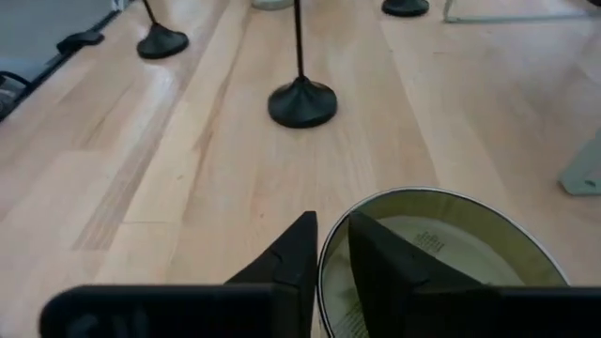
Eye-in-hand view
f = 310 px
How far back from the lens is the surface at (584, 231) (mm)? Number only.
194
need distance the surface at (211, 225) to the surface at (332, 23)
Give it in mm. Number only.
340
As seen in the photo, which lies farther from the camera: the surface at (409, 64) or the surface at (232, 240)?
surface at (409, 64)
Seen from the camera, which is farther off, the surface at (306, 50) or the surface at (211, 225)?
surface at (306, 50)
